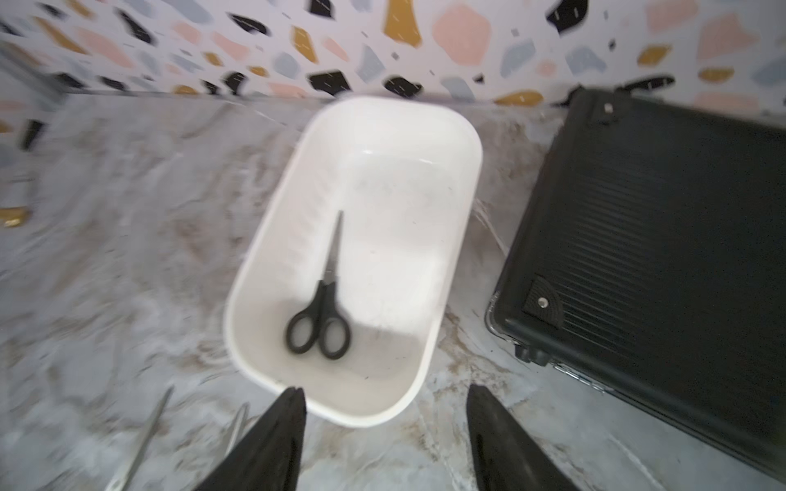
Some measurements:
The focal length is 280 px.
To center the gripper on the black case at column 640, row 295, go left or right? Tell me briefly. My answer: right.
For the heaped scissors at column 320, row 314, what's the left/right correction for the gripper? No need to be exact. Tell me briefly. For the heaped scissors at column 320, row 314: 67 millimetres left.
Determine the axial distance between the fingertips and the black case at column 640, row 295. No need to be exact. Tell me briefly. Approximately 81 millimetres.
Along the direction of approach, how far does the heaped scissors at column 320, row 314 lie ahead of the tips? No need to be exact. Tell me briefly. Approx. 148 millimetres.
